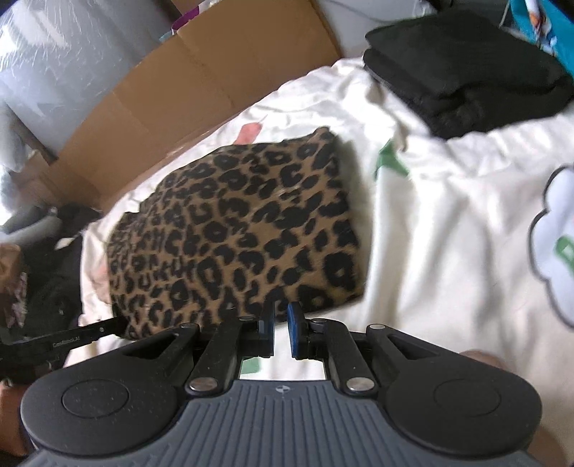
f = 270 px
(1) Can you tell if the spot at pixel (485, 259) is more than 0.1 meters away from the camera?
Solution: yep
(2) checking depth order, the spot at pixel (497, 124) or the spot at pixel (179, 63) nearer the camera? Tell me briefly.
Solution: Looks like the spot at pixel (497, 124).
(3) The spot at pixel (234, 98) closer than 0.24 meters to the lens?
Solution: nope
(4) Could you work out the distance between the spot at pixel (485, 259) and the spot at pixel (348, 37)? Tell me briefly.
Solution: They're about 0.44 meters apart.
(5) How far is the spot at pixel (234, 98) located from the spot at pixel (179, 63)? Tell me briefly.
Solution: Around 0.14 meters.
